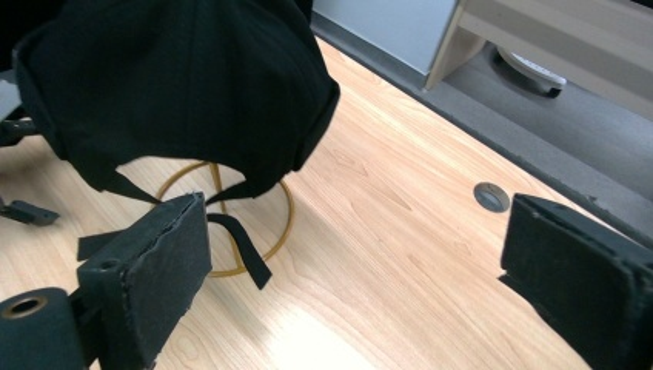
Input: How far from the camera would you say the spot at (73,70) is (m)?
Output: 0.179 m from the camera.
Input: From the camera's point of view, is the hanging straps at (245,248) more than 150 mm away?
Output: Yep
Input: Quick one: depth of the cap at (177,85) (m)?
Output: Estimated at 0.170 m.
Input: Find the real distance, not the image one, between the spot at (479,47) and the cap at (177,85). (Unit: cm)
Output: It's about 203.2 cm.
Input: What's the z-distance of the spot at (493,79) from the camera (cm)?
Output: The depth is 174.7 cm.
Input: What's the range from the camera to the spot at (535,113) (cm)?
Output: Approximately 161.0 cm.
